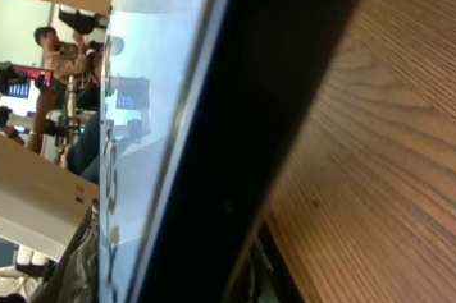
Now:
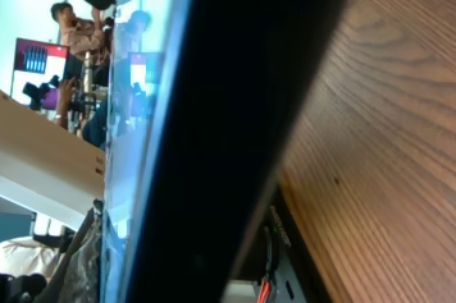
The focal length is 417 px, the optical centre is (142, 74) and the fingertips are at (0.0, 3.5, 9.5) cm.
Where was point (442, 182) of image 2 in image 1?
[414, 203]
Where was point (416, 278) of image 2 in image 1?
[394, 299]
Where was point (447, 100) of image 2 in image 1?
[415, 123]
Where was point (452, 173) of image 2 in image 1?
[423, 194]
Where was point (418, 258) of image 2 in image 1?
[394, 280]
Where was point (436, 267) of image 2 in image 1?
[411, 289]
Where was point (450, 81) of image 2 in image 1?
[417, 105]
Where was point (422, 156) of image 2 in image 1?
[394, 178]
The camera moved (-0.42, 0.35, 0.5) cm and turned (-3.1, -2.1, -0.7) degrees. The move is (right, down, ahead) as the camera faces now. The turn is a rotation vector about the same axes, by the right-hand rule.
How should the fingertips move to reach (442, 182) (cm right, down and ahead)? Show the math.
Same point in image 1: (414, 203)
Lens distortion: small
With the camera's turn undone = (414, 203) rotated by (3.1, 2.1, 0.7) degrees = (430, 185)
Shift in x = 430 - 442 = -12 px
Pixels from centre = 430 - 142 = 288 px
Depth = (focal length * move right - pixels from centre * move ahead) / shift = (417 * (-0.42) - 288 * 0.5) / (-12) = (-175.14 - 144) / (-12) = -319.14 / (-12) = 26.6 cm
Right of the camera: about 19.4 cm
Down from the camera: about 7.0 cm
From the fingertips = (right, down, depth) - fingertips = (19.4, 7.0, 26.6) - (0.0, 3.5, 9.5) = (19.4, 3.5, 17.1) cm
Between the fingers? no
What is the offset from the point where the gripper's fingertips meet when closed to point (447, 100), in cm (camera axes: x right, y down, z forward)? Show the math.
Same point in image 1: (415, 123)
Lens distortion: small
With the camera's turn undone = (415, 123) rotated by (3.1, 2.1, 0.7) degrees = (435, 105)
Shift in x = 435 - 447 = -12 px
Pixels from centre = 435 - 142 = 293 px
Depth = (focal length * move right - pixels from centre * move ahead) / shift = (417 * (-0.42) - 293 * 0.5) / (-12) = (-175.14 - 146.5) / (-12) = -321.64 / (-12) = 26.8 cm
Right of the camera: about 19.9 cm
Down from the camera: about 1.7 cm
From the fingertips = (right, down, depth) - fingertips = (19.9, 1.7, 26.8) - (0.0, 3.5, 9.5) = (19.9, -1.8, 17.3) cm
Between the fingers? no
